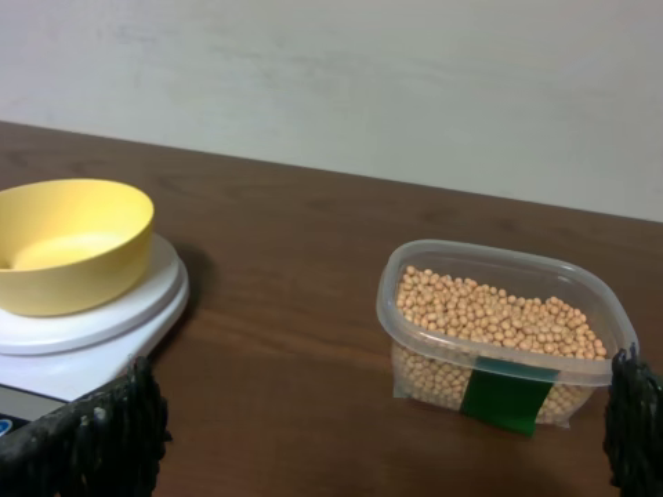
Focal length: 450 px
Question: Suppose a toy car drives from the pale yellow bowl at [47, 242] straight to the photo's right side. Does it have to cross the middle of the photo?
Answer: yes

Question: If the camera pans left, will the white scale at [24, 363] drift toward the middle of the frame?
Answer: yes

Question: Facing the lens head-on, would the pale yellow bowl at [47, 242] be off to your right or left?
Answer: right

